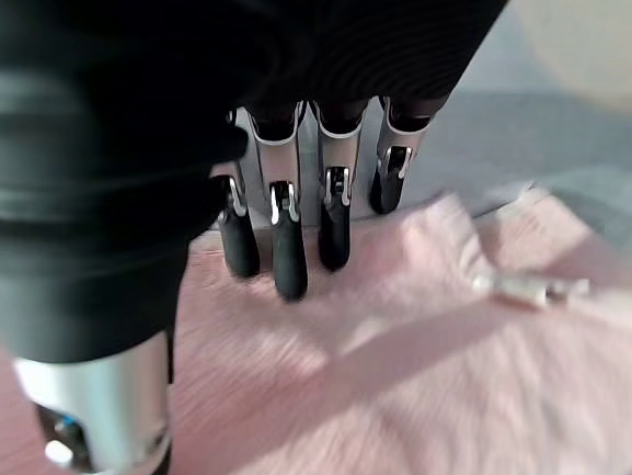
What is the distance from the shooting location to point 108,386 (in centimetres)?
6.7

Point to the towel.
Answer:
(413, 343)

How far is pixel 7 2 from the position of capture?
0.128 feet

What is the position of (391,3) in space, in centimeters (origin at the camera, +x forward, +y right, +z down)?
(6.9, 1.5, -4.5)

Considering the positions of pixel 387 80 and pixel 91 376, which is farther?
pixel 387 80

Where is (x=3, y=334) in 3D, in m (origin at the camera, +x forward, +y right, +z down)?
(0.069, -0.064, 0.020)

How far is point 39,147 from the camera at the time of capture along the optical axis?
0.161 feet

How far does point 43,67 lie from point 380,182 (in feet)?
0.435

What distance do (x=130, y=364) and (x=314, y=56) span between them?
0.076m

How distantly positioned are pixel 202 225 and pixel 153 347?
0.030 meters

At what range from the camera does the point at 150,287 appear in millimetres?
67

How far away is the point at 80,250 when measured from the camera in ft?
0.185

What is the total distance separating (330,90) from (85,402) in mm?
88

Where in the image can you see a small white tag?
(526,291)

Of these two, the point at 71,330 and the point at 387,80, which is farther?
the point at 387,80

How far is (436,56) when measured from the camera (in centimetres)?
8.8

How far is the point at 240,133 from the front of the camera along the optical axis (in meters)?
0.073

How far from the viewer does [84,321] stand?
0.061 metres

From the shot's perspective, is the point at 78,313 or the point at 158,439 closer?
the point at 78,313
